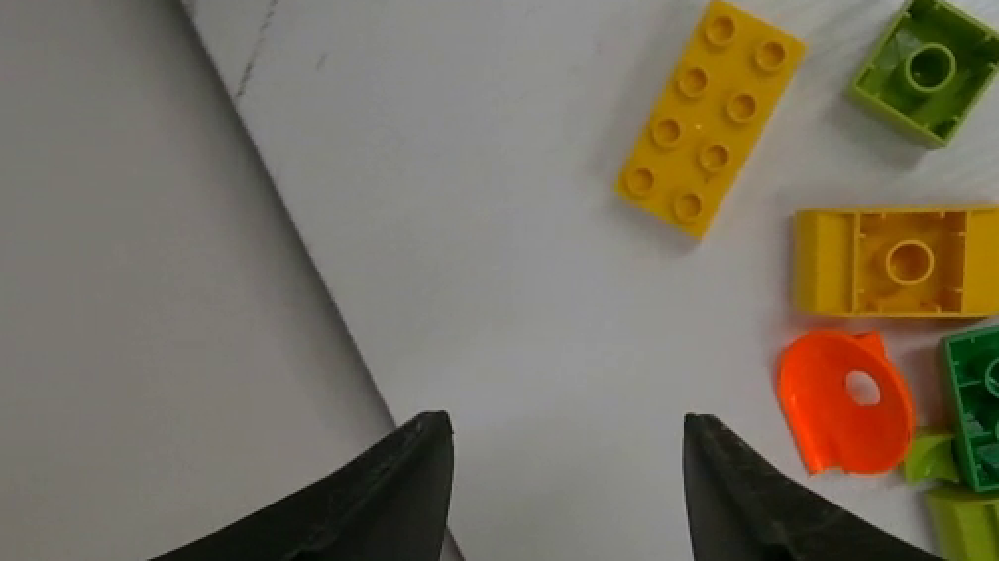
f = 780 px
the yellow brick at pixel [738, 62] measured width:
3.1 centimeters
